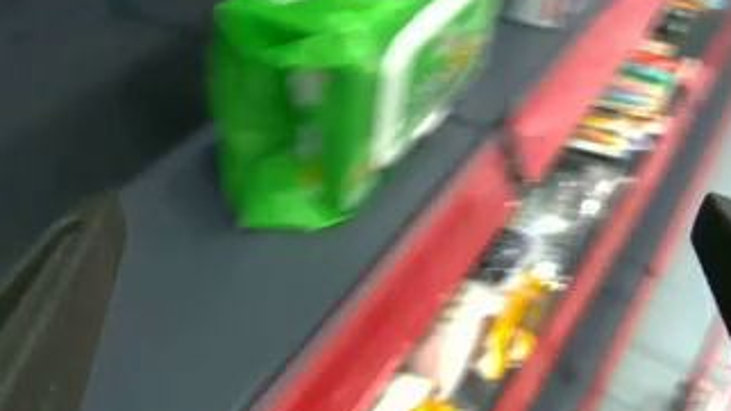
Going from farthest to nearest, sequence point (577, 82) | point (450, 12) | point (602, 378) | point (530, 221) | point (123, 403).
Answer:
1. point (602, 378)
2. point (530, 221)
3. point (577, 82)
4. point (450, 12)
5. point (123, 403)

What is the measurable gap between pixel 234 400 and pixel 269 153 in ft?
0.392

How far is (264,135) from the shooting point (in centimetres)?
34.8

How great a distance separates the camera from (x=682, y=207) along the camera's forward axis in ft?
5.314

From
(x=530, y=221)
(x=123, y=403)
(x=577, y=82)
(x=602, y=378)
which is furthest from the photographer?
(x=602, y=378)

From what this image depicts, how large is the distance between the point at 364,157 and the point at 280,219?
0.051 m

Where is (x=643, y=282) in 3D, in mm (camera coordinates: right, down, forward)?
(547, 153, 1478)

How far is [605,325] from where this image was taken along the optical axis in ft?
4.561

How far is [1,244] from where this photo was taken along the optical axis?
38.1cm

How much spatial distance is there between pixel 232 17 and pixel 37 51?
28.9 centimetres

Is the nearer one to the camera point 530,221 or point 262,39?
point 262,39

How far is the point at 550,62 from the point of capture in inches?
19.32

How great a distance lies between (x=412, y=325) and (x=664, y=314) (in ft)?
4.478

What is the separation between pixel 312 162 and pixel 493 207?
12.6 cm

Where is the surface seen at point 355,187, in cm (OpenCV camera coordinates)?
(-0.5, -0.8, 36.2)

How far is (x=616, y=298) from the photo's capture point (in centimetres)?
143.3

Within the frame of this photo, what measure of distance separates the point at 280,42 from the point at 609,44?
1.048ft

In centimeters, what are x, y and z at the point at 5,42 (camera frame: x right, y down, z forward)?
(-24.8, -11.2, 52.1)

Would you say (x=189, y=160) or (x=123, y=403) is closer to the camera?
(x=123, y=403)

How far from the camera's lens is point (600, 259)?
0.977m

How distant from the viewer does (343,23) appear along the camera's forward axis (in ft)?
1.005

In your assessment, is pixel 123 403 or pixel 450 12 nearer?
pixel 123 403

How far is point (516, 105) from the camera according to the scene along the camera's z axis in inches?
17.67
